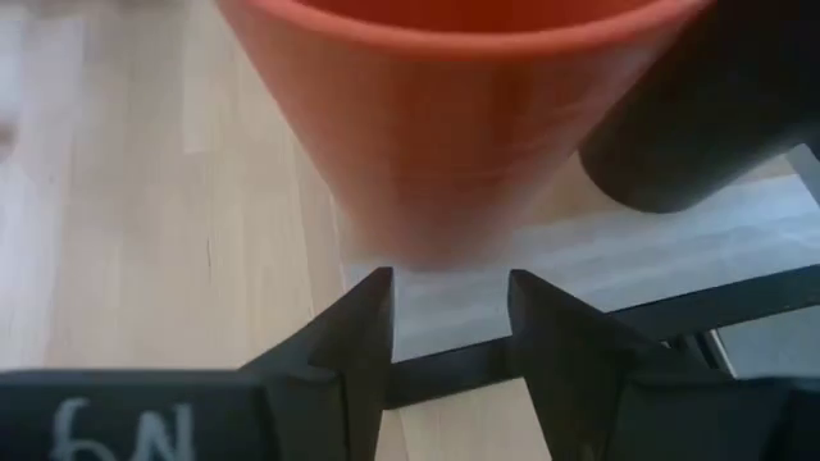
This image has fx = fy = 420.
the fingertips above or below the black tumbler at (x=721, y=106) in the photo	below
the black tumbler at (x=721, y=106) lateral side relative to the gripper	right
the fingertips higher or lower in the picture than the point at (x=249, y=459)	higher
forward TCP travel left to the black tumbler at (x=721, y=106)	2.1 cm
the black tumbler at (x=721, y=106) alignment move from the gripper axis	7.4 cm right, 4.8 cm up
